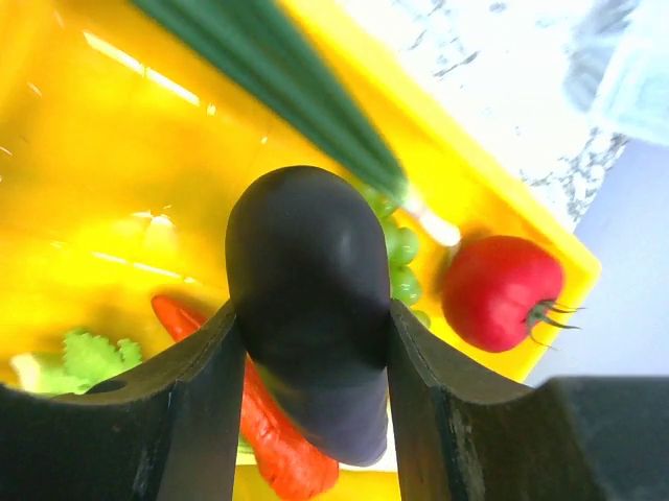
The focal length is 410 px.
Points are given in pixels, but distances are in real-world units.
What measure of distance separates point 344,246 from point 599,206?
0.383 metres

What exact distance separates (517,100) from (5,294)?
0.295 meters

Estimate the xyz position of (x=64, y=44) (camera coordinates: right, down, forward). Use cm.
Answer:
(-9.1, -6.9, 13.5)

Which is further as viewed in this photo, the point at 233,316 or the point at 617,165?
the point at 617,165

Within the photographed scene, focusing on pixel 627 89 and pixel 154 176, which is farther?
pixel 627 89

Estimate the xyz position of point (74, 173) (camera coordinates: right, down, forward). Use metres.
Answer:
(-0.099, -0.030, 0.154)

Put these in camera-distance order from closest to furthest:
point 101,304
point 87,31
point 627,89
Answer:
point 87,31
point 101,304
point 627,89

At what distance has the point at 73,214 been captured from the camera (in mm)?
160

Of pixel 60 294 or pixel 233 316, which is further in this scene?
pixel 60 294

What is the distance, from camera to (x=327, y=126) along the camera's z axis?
0.475 feet

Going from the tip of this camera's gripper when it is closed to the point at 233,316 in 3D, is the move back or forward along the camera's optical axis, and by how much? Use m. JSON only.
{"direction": "back", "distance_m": 0.026}

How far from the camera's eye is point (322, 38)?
119 millimetres

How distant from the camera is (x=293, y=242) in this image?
0.360 ft

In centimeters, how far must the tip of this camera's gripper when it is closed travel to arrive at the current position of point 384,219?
8.3

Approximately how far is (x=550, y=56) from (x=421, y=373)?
0.265 meters

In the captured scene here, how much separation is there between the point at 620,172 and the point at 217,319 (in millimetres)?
412

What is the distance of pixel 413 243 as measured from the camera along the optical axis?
0.219m

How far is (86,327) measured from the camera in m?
0.182

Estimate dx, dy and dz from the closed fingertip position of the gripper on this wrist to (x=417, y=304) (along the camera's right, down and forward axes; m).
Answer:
(0.065, 0.018, 0.154)

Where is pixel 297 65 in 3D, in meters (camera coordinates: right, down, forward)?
(-0.012, -0.056, 0.122)

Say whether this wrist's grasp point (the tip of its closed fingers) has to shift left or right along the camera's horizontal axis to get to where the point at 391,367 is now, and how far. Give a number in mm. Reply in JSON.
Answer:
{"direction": "right", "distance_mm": 17}

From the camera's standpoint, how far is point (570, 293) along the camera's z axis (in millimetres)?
311

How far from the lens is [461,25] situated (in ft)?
0.708

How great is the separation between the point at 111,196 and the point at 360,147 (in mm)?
102

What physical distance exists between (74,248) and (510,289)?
235 millimetres

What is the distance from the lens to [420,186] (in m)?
0.248

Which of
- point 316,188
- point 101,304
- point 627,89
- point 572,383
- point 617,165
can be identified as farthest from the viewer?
point 617,165
